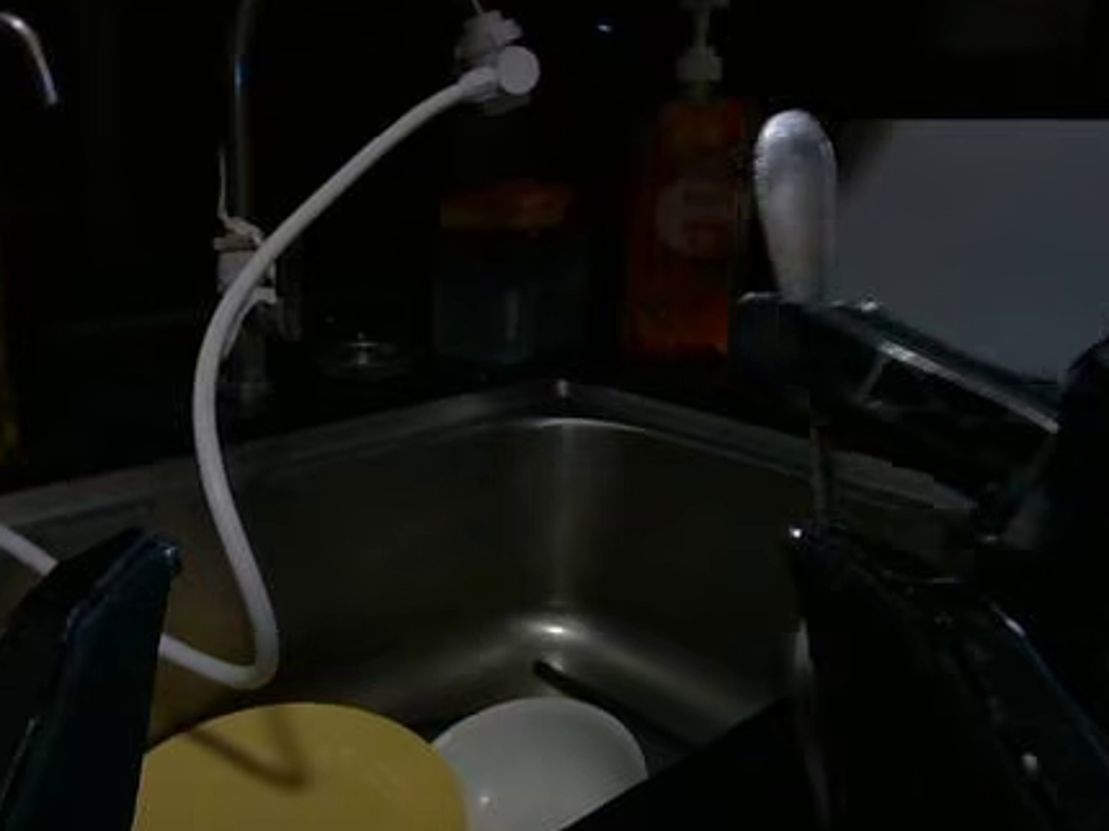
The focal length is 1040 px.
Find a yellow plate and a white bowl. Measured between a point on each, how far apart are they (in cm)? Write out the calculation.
Yellow plate: pixel (295, 814), depth: about 58.8 cm
White bowl: pixel (540, 760), depth: about 60.5 cm
Gap in the image plane: about 14.4 cm
Depth gap = 60.5 - 58.8 = 1.7 cm
Straight-line distance = sqrt(gap in the image plane^2 + depth gap^2) = sqrt(14.4^2 + 1.7^2) = 14.5 cm
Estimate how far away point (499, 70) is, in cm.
62.4
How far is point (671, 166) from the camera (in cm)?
77.3
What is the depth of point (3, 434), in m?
0.585
